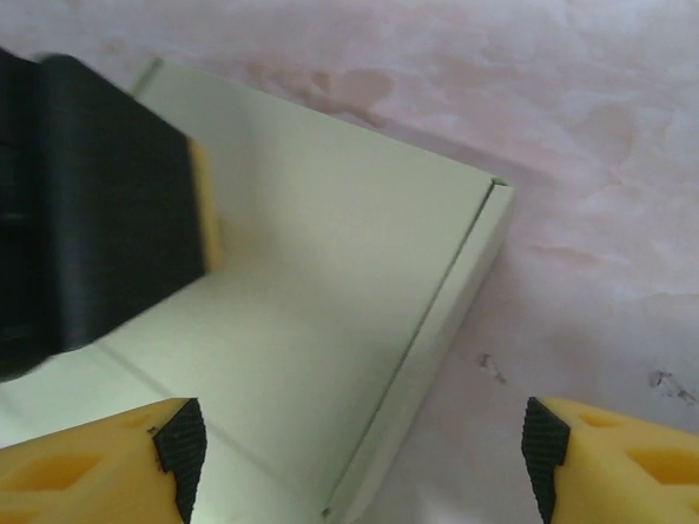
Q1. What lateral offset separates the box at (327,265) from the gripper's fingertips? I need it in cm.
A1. About 1.1cm left.

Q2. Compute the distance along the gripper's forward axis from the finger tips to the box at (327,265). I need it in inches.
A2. 2.0in in the pointing direction.

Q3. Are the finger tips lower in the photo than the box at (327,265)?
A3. Yes.

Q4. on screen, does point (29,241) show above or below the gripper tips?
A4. Point (29,241) appears above the gripper tips in the picture.

